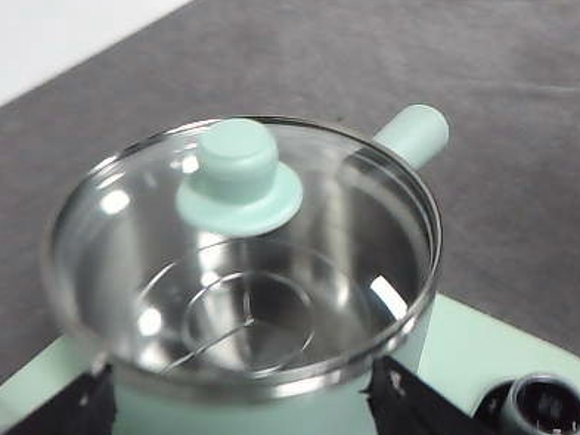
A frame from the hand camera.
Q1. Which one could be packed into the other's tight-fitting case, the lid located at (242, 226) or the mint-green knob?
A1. the mint-green knob

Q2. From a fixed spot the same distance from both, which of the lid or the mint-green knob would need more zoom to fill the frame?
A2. the mint-green knob

